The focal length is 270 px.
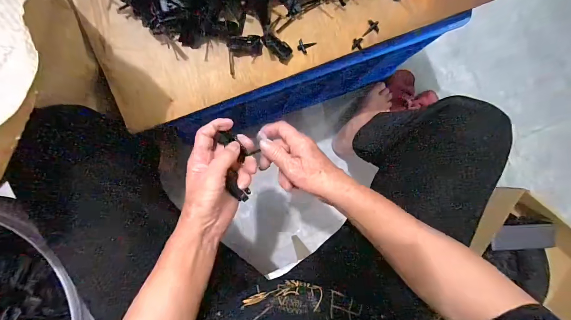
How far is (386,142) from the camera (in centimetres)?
49.1

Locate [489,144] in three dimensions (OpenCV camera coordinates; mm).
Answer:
(250, -20, 337)

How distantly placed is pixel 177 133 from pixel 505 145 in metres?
0.426

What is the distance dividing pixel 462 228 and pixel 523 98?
0.840 metres

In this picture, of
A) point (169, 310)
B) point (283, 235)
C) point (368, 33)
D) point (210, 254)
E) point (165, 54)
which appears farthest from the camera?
point (283, 235)

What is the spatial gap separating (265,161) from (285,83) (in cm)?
14.3

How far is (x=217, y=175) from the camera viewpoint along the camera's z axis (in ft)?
1.002

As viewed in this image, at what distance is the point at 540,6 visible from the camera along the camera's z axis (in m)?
1.285

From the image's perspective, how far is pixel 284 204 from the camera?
741mm

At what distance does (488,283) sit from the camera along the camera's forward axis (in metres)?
0.277

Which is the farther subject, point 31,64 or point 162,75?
point 162,75

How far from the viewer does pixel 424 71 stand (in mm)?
838

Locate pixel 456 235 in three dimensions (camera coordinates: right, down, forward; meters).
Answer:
(0.226, 0.100, 0.363)

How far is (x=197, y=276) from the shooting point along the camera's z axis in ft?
0.992

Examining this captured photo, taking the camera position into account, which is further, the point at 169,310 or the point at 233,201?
the point at 233,201

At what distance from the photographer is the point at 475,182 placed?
34.8cm

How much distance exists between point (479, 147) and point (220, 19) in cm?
39.1

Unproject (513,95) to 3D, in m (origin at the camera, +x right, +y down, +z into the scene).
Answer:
(0.781, -0.223, 0.941)

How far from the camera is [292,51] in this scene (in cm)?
41.4

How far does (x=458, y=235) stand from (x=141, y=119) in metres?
0.455

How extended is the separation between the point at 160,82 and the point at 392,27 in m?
0.374

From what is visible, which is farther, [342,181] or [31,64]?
[342,181]

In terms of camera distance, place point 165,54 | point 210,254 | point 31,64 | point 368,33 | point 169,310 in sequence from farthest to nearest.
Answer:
point 368,33, point 165,54, point 210,254, point 169,310, point 31,64
